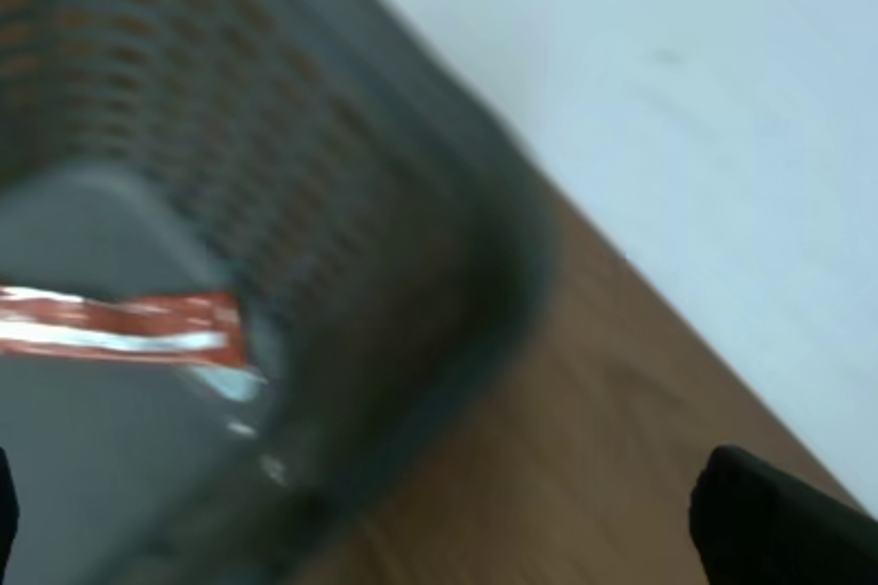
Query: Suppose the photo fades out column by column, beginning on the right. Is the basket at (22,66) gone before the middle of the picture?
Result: No
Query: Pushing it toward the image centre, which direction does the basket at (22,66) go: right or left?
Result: Right
